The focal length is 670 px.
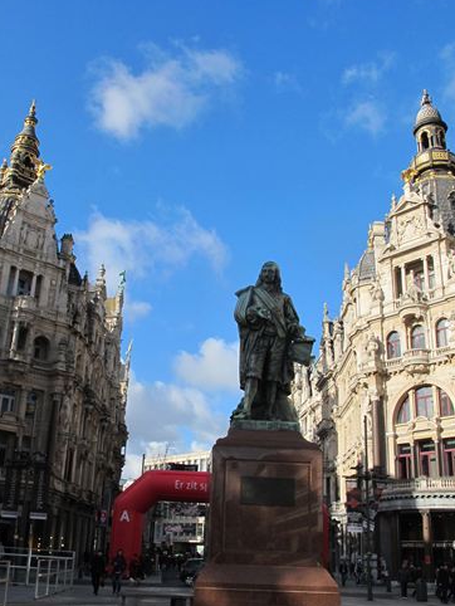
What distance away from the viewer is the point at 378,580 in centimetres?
4368

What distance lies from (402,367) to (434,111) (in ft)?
90.0

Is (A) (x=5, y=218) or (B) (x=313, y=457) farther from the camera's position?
(A) (x=5, y=218)

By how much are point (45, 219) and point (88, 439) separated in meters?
19.3

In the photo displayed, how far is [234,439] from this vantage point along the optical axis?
11658 millimetres

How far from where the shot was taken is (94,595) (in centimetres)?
2508

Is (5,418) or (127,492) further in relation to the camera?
(5,418)

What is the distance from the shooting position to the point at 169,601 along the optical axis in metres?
22.3

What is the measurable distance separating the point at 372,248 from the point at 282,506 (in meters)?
48.4

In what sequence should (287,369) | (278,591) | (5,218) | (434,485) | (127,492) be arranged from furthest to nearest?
(5,218) → (434,485) → (127,492) → (287,369) → (278,591)

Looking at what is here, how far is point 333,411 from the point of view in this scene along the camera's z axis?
67.2 m

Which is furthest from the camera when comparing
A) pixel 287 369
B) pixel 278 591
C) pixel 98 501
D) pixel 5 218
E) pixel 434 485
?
pixel 98 501

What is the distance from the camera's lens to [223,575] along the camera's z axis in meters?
10.4

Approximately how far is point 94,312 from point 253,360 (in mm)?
50224

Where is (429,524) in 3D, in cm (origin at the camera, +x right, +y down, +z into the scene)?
(1270, 1398, 4237)

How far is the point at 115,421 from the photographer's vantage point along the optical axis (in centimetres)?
7590

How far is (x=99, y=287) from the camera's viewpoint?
221 feet

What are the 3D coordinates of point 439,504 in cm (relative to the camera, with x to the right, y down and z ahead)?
(1319, 1258, 4194)

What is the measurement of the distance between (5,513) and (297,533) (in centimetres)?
3505

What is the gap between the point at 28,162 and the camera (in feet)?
199

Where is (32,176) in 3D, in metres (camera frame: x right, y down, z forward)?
(-17.76, -11.47, 59.98)

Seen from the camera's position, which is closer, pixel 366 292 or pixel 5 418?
pixel 5 418

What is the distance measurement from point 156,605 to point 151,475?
14427 millimetres
